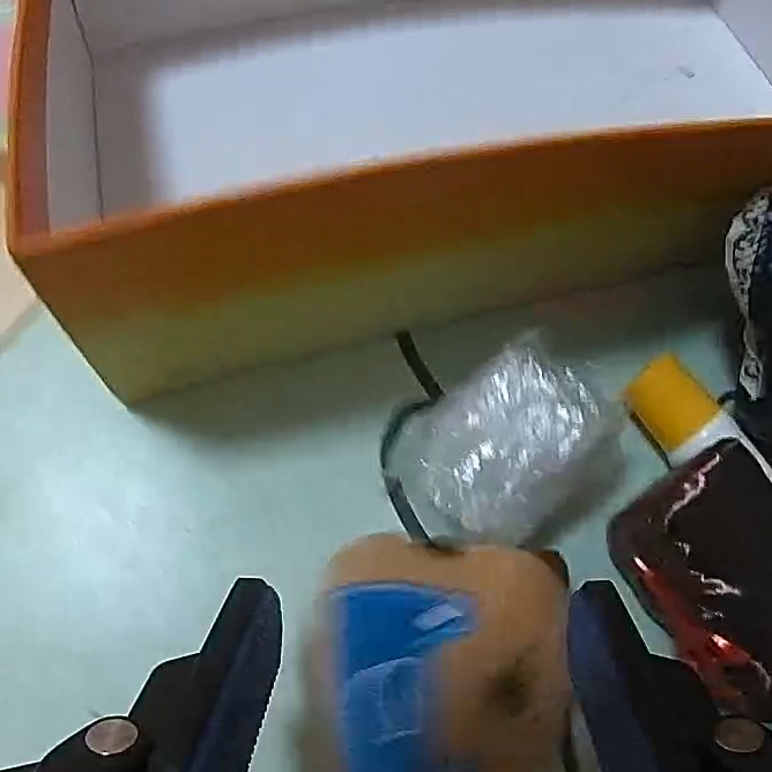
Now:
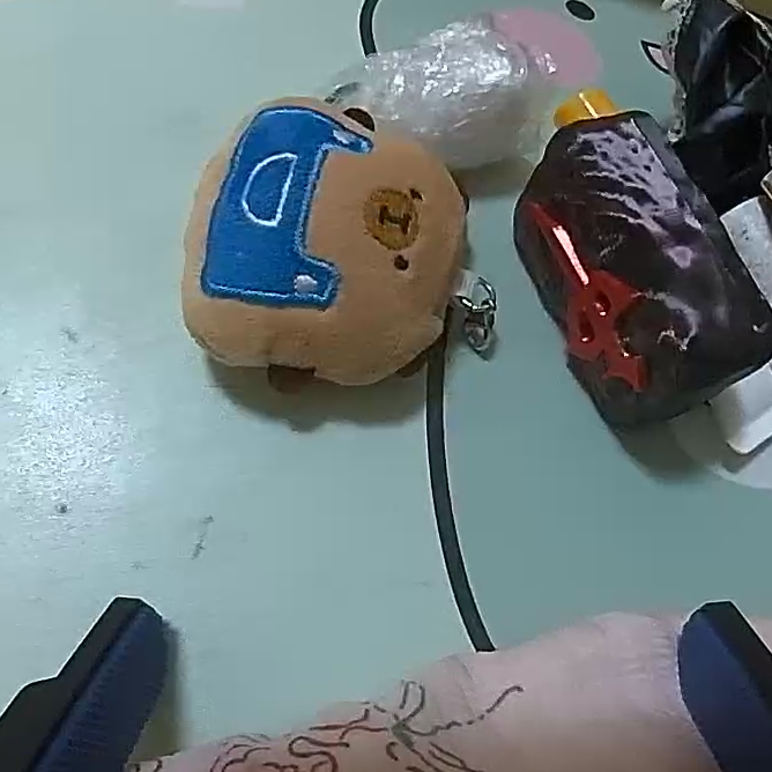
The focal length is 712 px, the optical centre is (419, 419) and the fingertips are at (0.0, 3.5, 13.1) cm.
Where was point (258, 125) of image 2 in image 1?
[352, 612]
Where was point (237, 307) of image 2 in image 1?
out of view
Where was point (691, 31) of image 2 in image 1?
[765, 271]
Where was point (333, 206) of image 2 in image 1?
[462, 700]
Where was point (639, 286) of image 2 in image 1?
[751, 651]
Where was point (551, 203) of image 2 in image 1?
[650, 564]
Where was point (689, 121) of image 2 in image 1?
[768, 374]
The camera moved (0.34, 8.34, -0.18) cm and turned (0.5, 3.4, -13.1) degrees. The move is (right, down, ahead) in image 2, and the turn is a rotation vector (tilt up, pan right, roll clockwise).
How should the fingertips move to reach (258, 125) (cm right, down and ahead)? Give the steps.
Match in image 1: (352, 612)
Lens distortion: noticeable, but triangulation still works here
Corrected for the turn = (352, 612) rotated by (-0.5, -3.4, 13.1) degrees = (266, 595)
Parallax in y = 595 - 125 = 470 px
Pixels from centre = 595 - 419 = 176 px
Depth = (focal length * move down - pixels from centre * move ahead) / parallax = (712 * 8.34 - 176 * (-0.18)) / 470 = (5938.08 - (-31.68)) / 470 = 5969.76 / 470 = 12.7 cm
Right of the camera ~ -3.1 cm
Down from the camera ~ -5.7 cm
Offset = (right, down, depth) - fingertips = (-3.1, -5.7, 12.7) - (0.0, 3.5, 13.1) = (-3.1, -9.2, -0.4) cm
Between the fingers? no
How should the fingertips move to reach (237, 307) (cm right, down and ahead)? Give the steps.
Match in image 1: out of view, so can't triangulate
Depth by eye ~ 11.6 cm
Right of the camera ~ -3.1 cm
Down from the camera ~ -1.9 cm
Offset = (right, down, depth) - fingertips = (-3.1, -1.9, 11.6) - (0.0, 3.5, 13.1) = (-3.1, -5.4, -1.5) cm
Between the fingers? no
